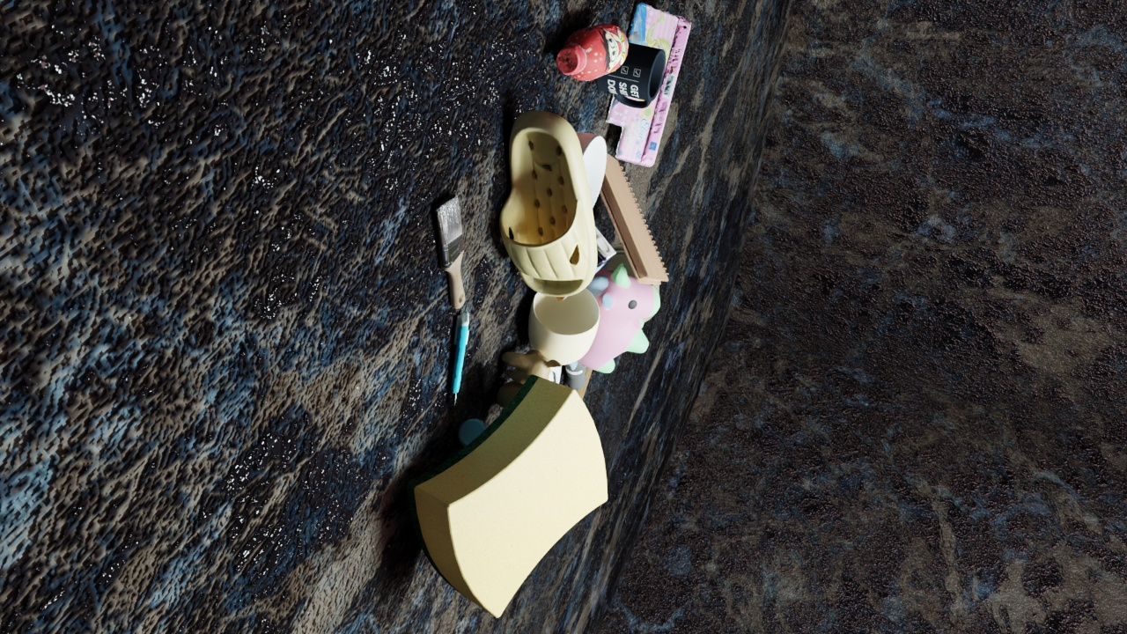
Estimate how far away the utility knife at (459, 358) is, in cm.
95.1
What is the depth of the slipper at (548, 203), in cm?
94.4
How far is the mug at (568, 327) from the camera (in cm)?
115.8
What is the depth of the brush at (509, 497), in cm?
100.0
